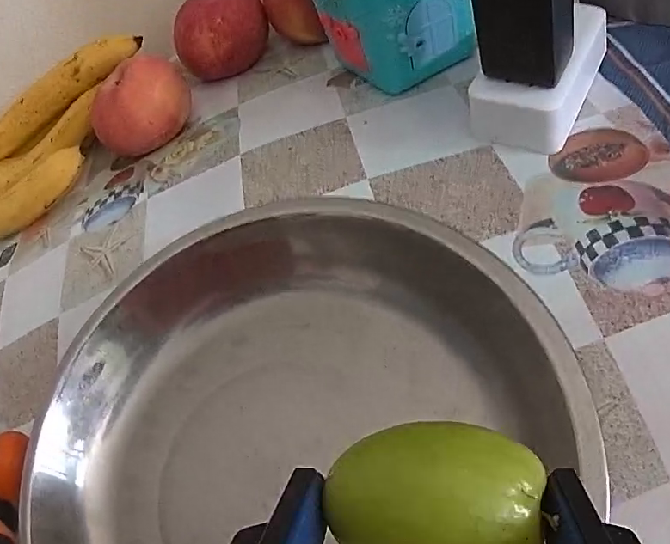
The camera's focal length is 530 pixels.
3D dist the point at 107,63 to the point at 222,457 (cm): 32
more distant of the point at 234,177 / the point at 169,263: point at 234,177
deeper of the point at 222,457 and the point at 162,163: point at 162,163
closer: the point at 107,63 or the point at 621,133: point at 621,133
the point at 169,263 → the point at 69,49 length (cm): 33
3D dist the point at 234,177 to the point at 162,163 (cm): 7
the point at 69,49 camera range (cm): 42
